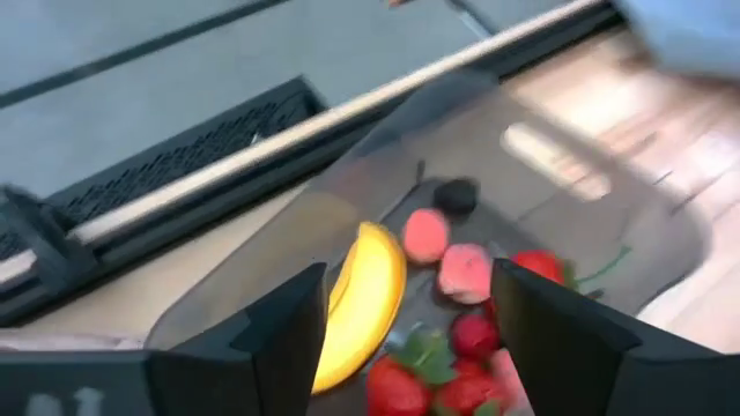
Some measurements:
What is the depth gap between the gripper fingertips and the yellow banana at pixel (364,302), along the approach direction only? 0.06 m
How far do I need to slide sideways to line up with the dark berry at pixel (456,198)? 0.04 m to the right
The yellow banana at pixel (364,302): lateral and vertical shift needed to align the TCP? 0.01 m to the left / 0.05 m down
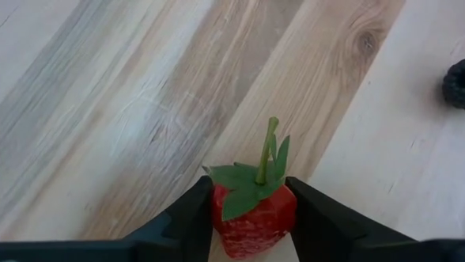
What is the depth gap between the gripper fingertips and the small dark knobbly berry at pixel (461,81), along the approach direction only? 0.02 m
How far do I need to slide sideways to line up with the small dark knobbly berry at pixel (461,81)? 0.09 m to the right
